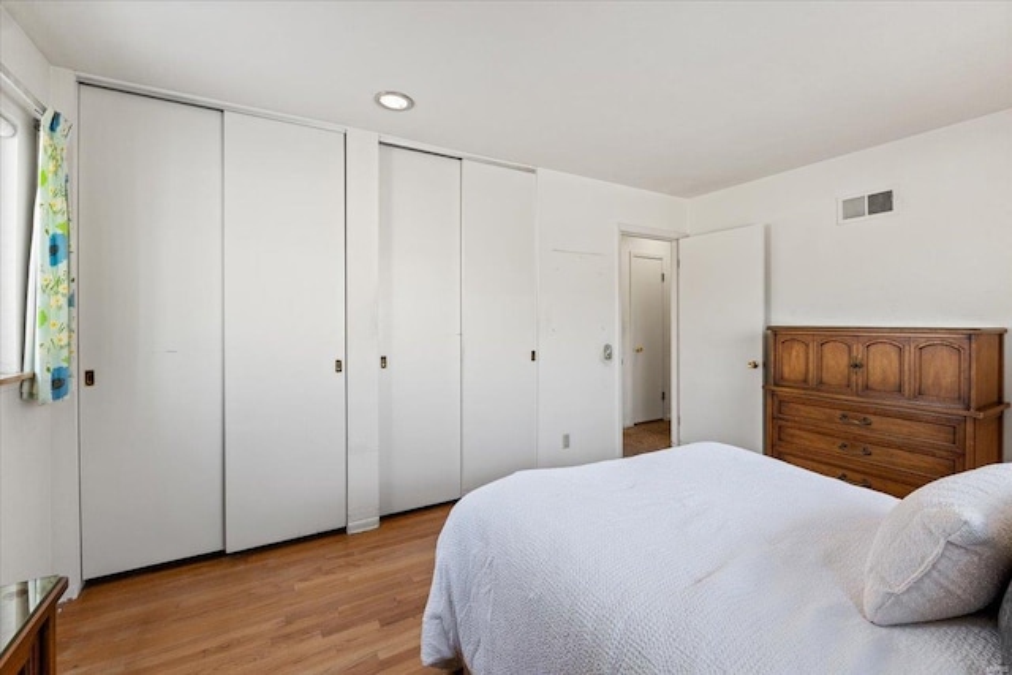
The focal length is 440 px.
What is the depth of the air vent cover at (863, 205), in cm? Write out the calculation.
Endpoints: (839, 211), (894, 200)
Actual size ≈ 36.2 cm
Apparent size = √((894 − 839)² + (211 − 200)²) = 56 px
Depth = focal length × actual size ÷ apparent size = 440 × 36.2 ÷ 56 = 284.4 cm
